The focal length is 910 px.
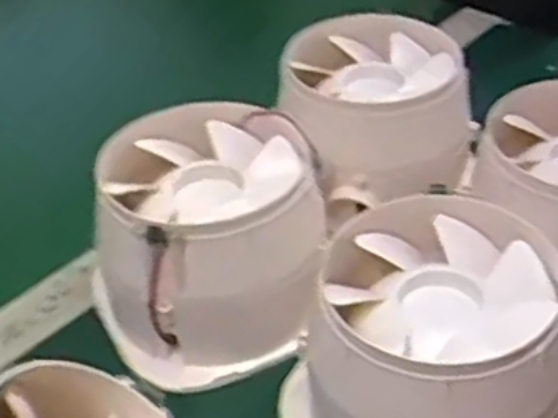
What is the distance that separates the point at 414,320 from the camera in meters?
0.424

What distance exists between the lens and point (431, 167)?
57.6cm

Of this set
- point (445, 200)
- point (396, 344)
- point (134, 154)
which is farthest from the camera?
point (134, 154)

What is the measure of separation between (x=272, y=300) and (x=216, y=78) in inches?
34.93

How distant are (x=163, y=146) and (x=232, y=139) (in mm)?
41

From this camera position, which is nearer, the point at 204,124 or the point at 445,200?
the point at 445,200

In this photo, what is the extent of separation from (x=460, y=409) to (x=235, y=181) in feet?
0.653

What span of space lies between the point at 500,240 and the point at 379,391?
118 mm

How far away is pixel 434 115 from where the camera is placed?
55.1cm

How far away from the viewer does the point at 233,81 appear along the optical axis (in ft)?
4.474

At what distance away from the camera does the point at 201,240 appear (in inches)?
18.06

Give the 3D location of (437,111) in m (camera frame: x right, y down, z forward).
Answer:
(0.097, -0.060, 0.550)

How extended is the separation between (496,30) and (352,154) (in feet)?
1.037

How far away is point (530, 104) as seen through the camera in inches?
21.15

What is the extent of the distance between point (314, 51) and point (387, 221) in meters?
0.177

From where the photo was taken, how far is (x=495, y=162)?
1.584 ft

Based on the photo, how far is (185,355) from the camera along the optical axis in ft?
1.646

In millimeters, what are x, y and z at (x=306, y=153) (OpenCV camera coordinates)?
(16, -33, 531)

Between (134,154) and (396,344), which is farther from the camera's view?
(134,154)

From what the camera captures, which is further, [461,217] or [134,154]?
[134,154]

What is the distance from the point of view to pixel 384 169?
55.7 centimetres

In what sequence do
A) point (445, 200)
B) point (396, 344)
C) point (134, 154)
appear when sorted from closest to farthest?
1. point (396, 344)
2. point (445, 200)
3. point (134, 154)

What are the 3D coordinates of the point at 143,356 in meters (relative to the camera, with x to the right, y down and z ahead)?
(-0.074, 0.081, 0.511)
